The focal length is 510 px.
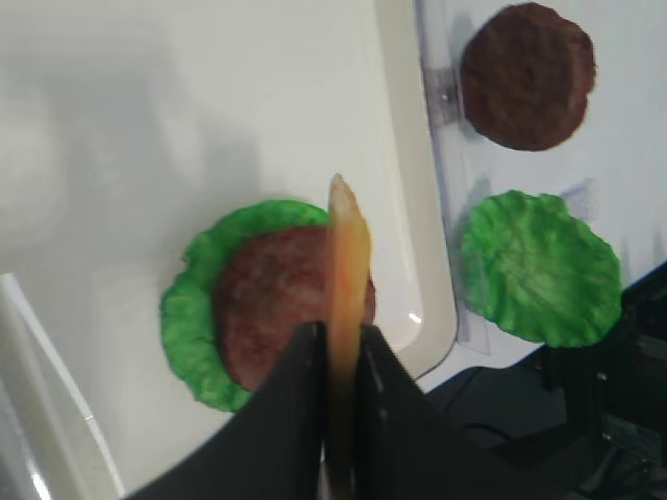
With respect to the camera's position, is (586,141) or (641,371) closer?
(586,141)

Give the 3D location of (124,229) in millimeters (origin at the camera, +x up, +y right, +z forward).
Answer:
(-1, -103, 252)

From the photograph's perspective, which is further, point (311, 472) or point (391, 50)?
point (391, 50)

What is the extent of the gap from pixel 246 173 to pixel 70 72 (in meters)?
0.10

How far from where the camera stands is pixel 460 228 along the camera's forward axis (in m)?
0.38

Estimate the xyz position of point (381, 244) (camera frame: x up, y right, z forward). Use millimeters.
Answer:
(-12, 32, 341)

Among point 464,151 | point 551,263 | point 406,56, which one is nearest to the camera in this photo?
point 406,56

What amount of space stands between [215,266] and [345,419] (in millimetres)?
168

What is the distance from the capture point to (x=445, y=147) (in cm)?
36.3

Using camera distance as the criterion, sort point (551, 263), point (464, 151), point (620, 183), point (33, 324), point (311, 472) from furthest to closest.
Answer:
point (620, 183), point (464, 151), point (551, 263), point (33, 324), point (311, 472)

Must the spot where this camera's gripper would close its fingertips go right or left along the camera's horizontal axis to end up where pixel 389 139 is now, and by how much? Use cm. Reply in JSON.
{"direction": "right", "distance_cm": 3.4}

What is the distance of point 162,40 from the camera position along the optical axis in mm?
250

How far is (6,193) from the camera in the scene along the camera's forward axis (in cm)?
22.5

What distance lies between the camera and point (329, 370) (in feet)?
0.32

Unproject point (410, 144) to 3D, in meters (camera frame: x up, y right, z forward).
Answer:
(0.053, 0.048, 0.329)

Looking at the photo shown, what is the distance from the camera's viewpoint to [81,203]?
0.789 ft

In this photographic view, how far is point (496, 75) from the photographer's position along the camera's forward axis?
0.33 m

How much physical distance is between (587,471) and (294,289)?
0.44 metres

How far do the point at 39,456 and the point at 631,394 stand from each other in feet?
1.60

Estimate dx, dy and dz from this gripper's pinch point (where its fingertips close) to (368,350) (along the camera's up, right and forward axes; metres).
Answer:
(0.003, 0.006, -0.020)

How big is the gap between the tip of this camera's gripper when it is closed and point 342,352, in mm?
26

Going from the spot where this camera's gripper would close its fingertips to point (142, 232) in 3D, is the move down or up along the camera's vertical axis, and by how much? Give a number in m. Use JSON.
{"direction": "up", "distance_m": 0.025}

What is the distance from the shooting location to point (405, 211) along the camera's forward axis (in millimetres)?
346

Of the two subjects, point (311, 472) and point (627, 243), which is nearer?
point (311, 472)

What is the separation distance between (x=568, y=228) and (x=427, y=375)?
143 millimetres

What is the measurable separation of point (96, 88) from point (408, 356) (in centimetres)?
25.6

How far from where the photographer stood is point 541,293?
36.0 centimetres
